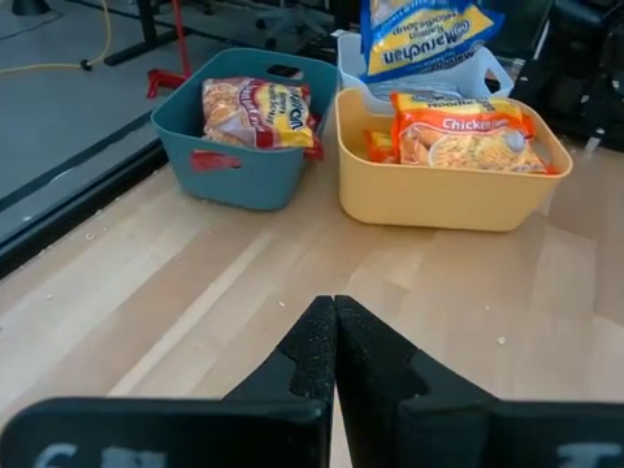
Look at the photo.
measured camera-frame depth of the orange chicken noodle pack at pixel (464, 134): 38 centimeters
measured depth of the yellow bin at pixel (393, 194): 38 centimeters
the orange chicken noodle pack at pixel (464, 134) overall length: 13 centimeters
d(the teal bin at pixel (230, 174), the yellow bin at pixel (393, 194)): 15 centimeters
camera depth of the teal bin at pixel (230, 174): 38 centimeters
